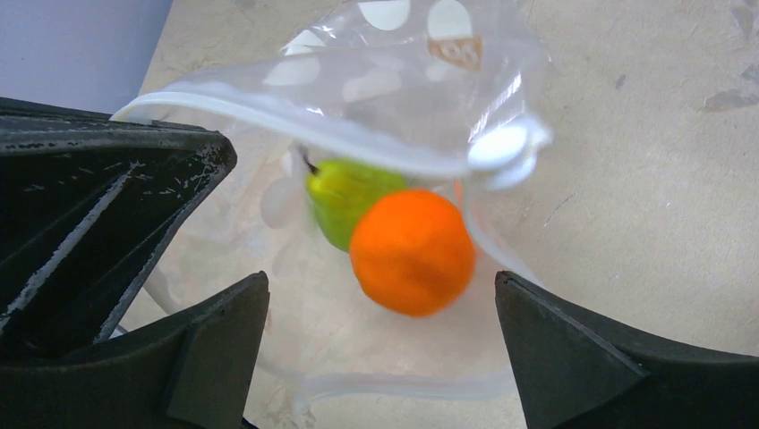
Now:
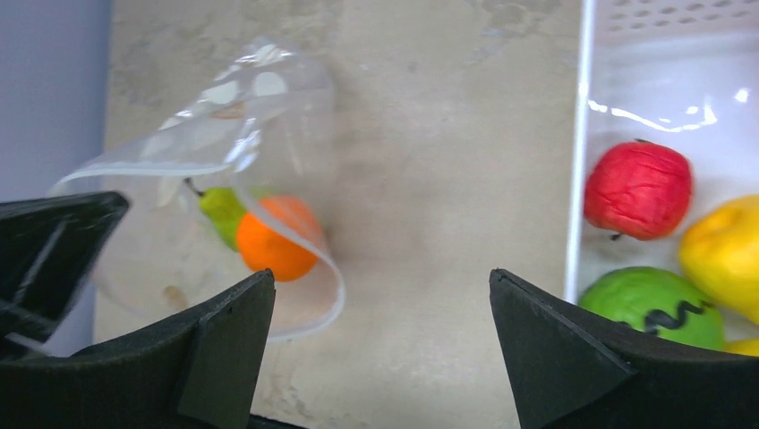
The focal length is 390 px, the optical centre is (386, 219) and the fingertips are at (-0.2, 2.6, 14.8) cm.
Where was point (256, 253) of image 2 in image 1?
[375, 266]
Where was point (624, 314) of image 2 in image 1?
out of view
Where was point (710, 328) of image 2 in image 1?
out of view
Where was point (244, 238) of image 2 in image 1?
[367, 239]
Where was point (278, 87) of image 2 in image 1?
[462, 27]
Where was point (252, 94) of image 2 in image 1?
[425, 29]
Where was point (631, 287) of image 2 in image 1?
out of view
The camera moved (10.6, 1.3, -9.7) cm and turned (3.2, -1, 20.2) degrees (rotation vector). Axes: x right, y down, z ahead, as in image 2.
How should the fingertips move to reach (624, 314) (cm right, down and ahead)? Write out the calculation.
Same point in image 1: out of view, so can't triangulate
Depth ≈ 22.9 cm
Right of the camera = (x - centre x) * depth / focal length = (624 - 386) * 22.9 / 390 = 14.0 cm
Down from the camera = (y - centre y) * depth / focal length = (314 - 219) * 22.9 / 390 = 5.6 cm
Offset = (right, down, depth) - fingertips = (14.0, 5.6, 22.9) - (-0.2, 2.6, 14.8) = (14.2, 3.0, 8.1) cm
Would the fingertips close on that exact spot? no
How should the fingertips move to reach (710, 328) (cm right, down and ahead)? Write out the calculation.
Same point in image 1: out of view, so can't triangulate
Depth ≈ 21.8 cm
Right of the camera ≈ 18.4 cm
Down from the camera ≈ 6.2 cm
Offset = (right, down, depth) - fingertips = (18.4, 6.2, 21.8) - (-0.2, 2.6, 14.8) = (18.6, 3.6, 7.0) cm
Would the fingertips close on that exact spot? no
